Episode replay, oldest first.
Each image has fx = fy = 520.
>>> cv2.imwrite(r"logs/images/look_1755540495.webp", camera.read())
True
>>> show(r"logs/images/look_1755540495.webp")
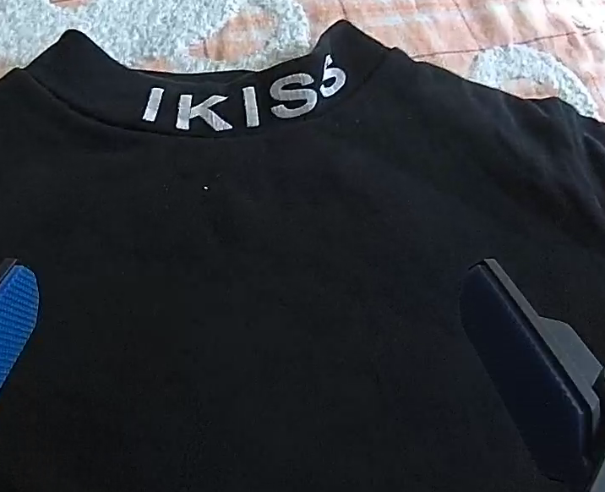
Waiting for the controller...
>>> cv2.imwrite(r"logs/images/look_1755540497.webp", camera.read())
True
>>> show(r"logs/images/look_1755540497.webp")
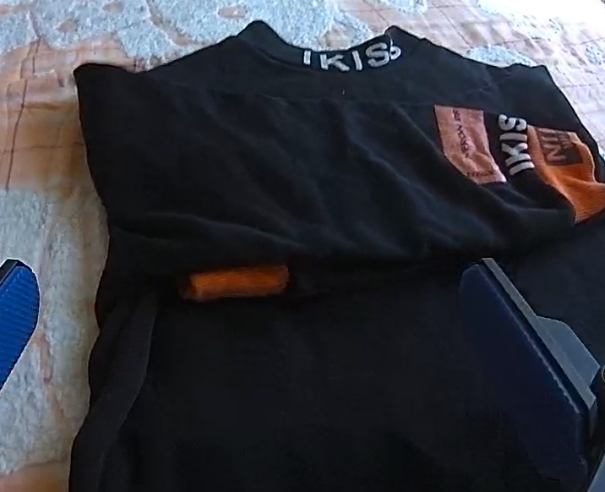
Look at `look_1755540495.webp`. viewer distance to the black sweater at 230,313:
7.1 inches.
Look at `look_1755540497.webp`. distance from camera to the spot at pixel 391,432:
8.6 inches.
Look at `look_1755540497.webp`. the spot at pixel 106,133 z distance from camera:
10.9 inches.
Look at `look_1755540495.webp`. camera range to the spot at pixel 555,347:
3.4 inches.
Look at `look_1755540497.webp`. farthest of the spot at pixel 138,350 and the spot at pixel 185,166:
The spot at pixel 185,166.
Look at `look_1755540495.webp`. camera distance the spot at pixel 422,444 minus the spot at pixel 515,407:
3.3 inches.
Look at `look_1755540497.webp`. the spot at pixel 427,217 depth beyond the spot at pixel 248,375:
2.5 inches.
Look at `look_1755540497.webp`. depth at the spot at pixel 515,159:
13.7 inches.
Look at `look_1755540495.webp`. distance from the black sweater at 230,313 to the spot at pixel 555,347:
4.6 inches.
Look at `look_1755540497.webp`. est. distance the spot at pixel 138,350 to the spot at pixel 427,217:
6.7 inches.
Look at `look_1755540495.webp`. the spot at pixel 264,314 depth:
7.2 inches.
